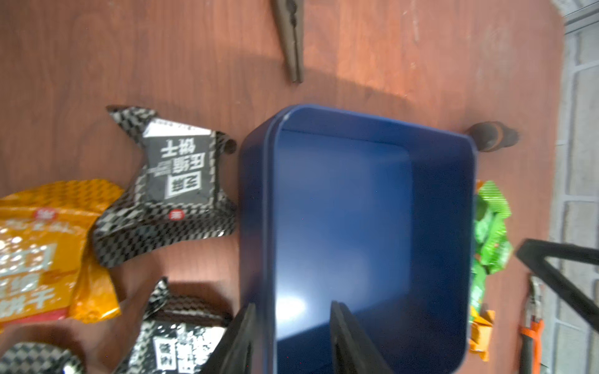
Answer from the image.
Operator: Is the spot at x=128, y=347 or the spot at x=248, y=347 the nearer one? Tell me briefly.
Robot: Pretty sure it's the spot at x=248, y=347.
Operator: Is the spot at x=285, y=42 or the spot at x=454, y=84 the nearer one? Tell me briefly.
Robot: Pretty sure it's the spot at x=285, y=42.
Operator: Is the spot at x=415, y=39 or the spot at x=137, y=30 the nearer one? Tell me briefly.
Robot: Pretty sure it's the spot at x=137, y=30.
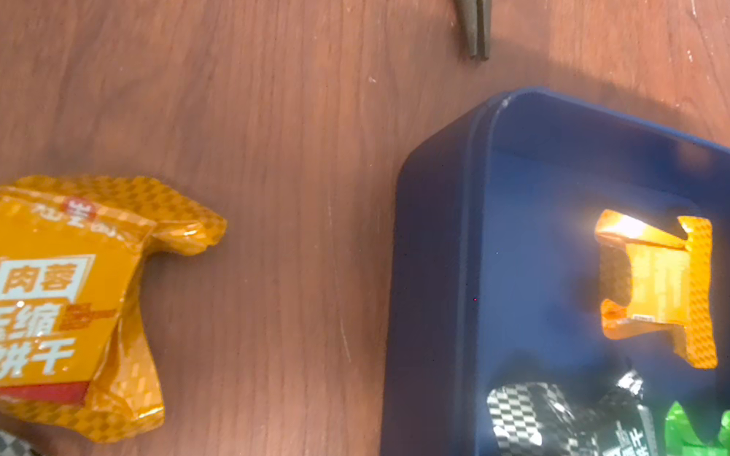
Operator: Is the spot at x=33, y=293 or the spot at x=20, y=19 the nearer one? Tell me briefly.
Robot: Pretty sure it's the spot at x=33, y=293.
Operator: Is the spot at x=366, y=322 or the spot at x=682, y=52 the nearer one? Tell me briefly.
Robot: Pretty sure it's the spot at x=366, y=322.
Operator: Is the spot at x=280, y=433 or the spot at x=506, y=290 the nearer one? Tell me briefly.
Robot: Pretty sure it's the spot at x=280, y=433.
